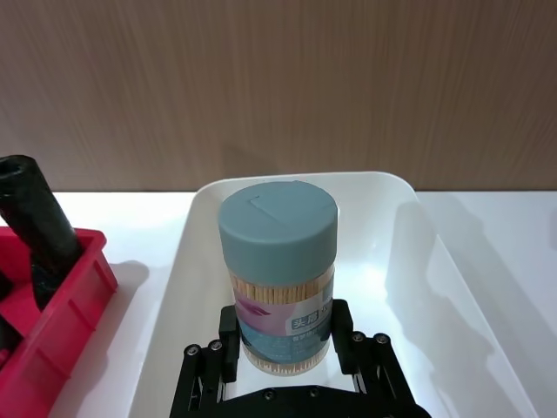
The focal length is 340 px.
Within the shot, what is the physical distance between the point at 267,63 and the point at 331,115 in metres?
0.096

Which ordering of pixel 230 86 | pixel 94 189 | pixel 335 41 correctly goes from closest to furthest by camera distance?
pixel 335 41
pixel 230 86
pixel 94 189

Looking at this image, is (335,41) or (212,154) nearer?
(335,41)

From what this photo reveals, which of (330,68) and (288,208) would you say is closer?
(288,208)

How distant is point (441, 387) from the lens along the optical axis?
0.245m

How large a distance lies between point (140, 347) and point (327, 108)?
0.327m

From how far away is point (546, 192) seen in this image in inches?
17.60

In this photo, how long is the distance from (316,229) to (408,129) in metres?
0.353

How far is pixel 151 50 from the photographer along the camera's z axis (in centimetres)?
38.6

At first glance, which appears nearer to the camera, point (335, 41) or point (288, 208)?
point (288, 208)

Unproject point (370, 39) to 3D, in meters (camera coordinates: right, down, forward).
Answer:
(0.098, -0.178, 0.357)

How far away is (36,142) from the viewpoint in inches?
18.96

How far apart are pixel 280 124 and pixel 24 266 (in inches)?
13.15

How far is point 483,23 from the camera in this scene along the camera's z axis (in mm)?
338

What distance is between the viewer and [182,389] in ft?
0.398

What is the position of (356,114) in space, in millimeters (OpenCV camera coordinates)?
(95, -114, 411)

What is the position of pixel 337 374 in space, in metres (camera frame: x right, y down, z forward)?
(0.049, 0.135, 0.277)

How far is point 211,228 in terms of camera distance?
1.051 ft

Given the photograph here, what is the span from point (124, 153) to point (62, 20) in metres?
0.169

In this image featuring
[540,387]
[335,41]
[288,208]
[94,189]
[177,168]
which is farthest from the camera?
[94,189]

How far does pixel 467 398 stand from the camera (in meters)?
0.209

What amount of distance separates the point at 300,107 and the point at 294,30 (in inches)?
3.37

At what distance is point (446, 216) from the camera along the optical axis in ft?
1.412
